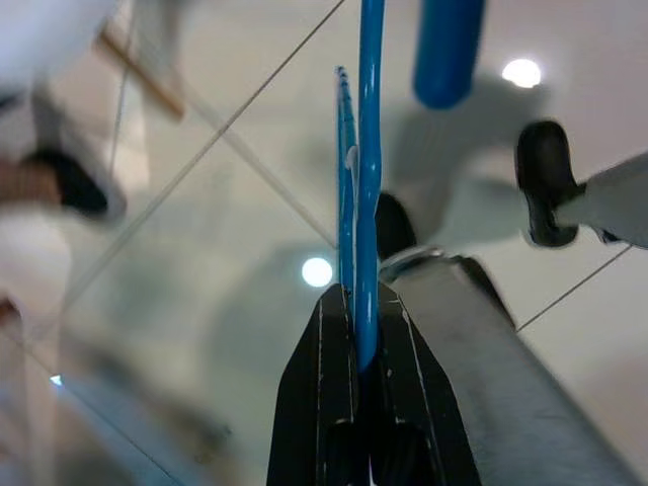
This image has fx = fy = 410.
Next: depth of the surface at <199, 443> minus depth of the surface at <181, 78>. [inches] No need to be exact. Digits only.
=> 9
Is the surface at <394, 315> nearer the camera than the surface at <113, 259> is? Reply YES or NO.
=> YES.
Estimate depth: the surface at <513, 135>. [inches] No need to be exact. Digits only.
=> 26
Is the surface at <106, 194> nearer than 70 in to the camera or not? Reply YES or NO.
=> YES.
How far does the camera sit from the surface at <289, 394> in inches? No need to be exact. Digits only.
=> 3
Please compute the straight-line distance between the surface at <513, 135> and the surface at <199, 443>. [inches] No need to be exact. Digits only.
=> 34
